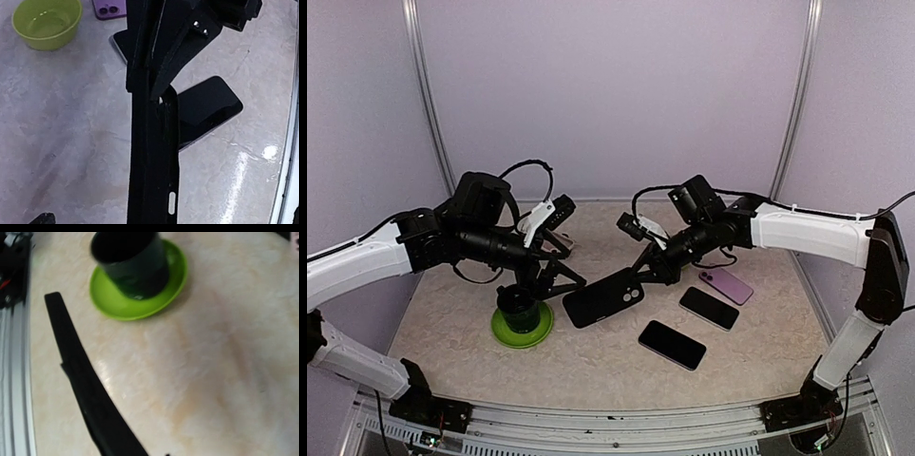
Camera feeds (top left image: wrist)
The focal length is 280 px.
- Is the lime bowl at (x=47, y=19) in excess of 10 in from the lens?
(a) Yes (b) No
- a
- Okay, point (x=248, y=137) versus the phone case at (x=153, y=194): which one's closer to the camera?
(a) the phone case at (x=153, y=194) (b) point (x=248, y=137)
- a
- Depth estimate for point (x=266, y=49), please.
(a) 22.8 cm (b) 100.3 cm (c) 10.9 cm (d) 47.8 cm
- d
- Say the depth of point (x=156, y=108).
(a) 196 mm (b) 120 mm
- a
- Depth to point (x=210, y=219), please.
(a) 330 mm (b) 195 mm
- a
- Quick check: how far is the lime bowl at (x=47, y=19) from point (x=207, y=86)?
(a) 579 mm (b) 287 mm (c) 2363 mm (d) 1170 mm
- b
